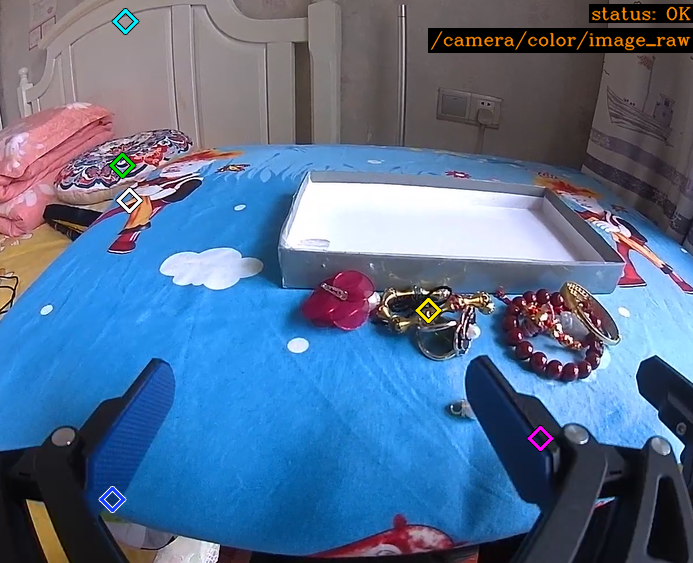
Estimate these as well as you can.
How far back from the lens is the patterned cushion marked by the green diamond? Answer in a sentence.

I'd say 0.604 metres.

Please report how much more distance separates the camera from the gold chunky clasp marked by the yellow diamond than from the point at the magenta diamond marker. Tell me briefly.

About 0.145 metres further away.

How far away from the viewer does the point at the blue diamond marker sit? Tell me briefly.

About 0.059 metres.

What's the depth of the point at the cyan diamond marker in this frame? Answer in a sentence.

I'd say 0.750 metres.

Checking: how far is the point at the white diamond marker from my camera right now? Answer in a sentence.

The camera is 0.381 metres from the point at the white diamond marker.

